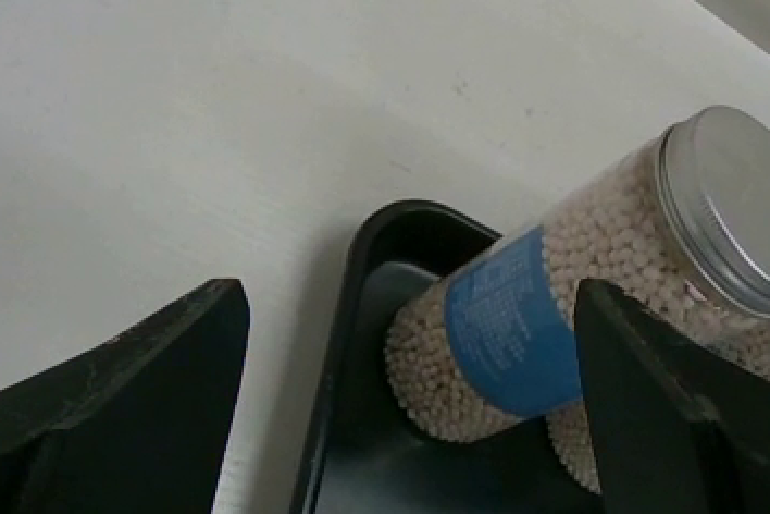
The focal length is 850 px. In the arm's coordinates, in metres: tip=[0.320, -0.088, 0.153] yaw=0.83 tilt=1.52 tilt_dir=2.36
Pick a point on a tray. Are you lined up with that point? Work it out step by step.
Tray: pixel (403, 512)
Going straight down, the gripper lands at: (133, 496)
Offset right in the image ≈ 0.092 m
Offset up in the image ≈ 0.010 m
Image right, in the arm's axes = (cos(yaw), sin(yaw)) = (cos(0.83), sin(0.83)) = (0.675, 0.738)
Image up, in the arm's axes = (-sin(yaw), cos(yaw)) = (-0.738, 0.675)
Move = offset right × image right + offset up × image up = 0.092 × (0.675, 0.738) + 0.010 × (-0.738, 0.675) = (0.055, 0.075) m
New position = tip + move = (0.320, -0.088) + (0.055, 0.075) = (0.375, -0.013) m
Distance to move = √(0.055² + 0.075²) = 0.093 m
Lined up (within 0.02 m)? 0.093 ≥ 0.02, so no
